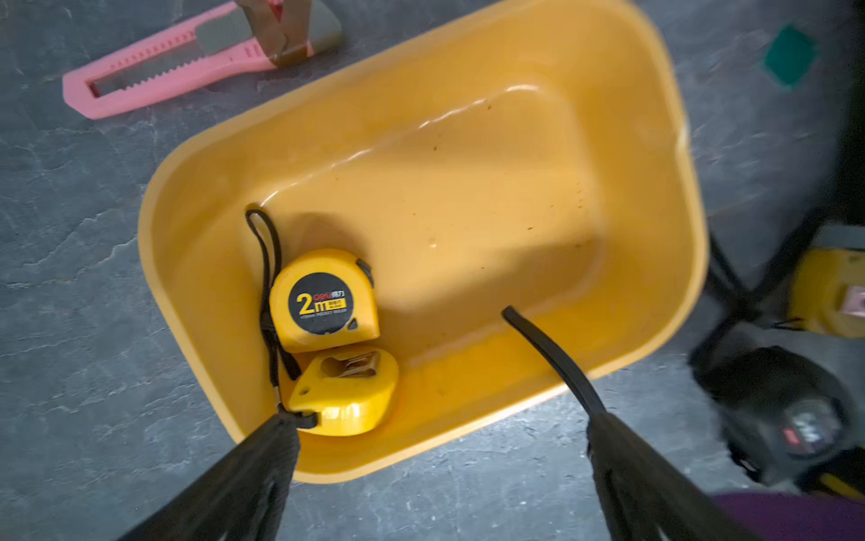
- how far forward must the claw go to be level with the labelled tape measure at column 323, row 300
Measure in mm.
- 87 mm
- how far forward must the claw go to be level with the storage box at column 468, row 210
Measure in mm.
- 132 mm
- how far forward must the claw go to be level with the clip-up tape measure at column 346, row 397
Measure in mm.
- 48 mm
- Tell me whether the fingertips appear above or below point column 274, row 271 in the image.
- below
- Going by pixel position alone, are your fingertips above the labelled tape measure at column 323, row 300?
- nope
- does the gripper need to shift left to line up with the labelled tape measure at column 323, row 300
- yep
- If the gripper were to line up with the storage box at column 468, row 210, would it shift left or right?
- right
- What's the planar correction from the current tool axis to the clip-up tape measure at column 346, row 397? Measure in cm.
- left: 4.5 cm, then down: 4.0 cm
